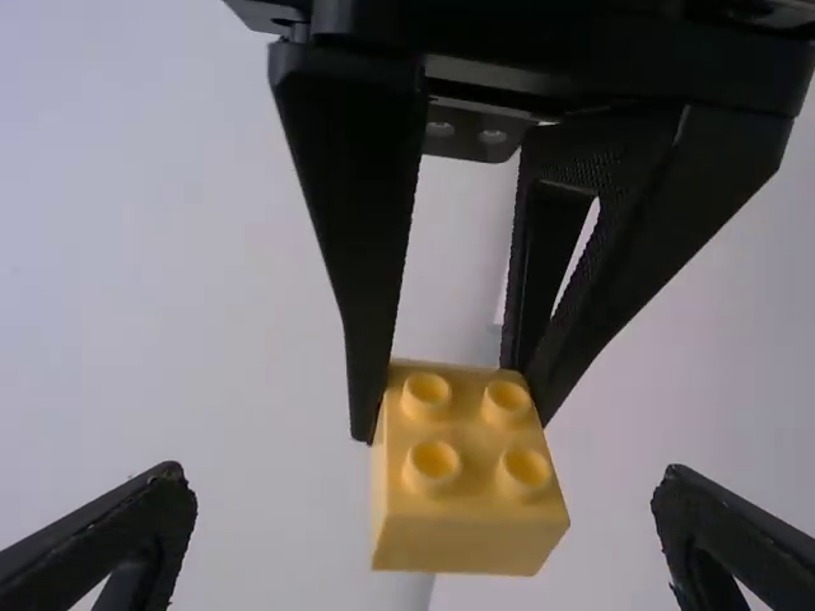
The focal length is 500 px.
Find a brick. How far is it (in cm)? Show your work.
Pixel: (467, 470)
Endpoints: (468, 573), (475, 368)
Size in pixels = √((475 - 468)² + (573 - 368)²) = 205 px
Actual size ≈ 3.7 cm
Depth = focal length · actual size / size in pixels = 500 · 3.7 / 205 = 9.0 cm
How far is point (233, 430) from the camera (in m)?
0.412
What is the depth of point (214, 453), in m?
0.408
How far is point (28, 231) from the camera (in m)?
0.413
